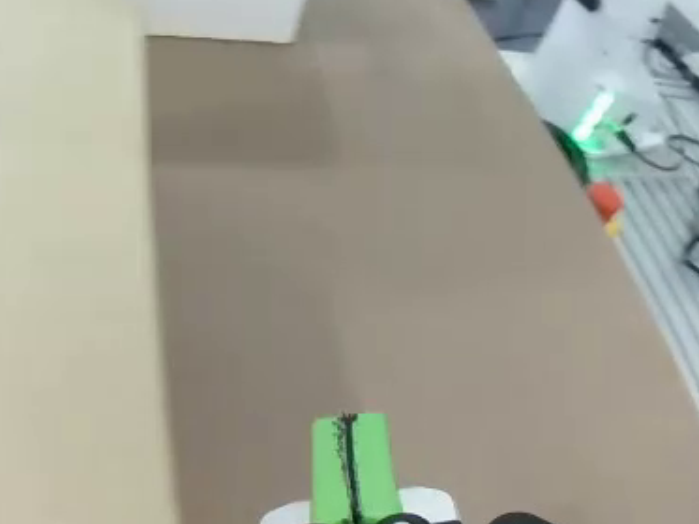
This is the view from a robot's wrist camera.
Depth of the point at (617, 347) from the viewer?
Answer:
Roughly 17.7 inches.
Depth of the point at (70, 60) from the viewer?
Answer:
Roughly 12.4 inches.
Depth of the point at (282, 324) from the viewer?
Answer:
Roughly 15.4 inches.
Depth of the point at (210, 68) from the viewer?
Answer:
Roughly 21.0 inches.
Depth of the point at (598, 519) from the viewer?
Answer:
Roughly 14.2 inches.
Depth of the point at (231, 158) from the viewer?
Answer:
Roughly 18.5 inches.
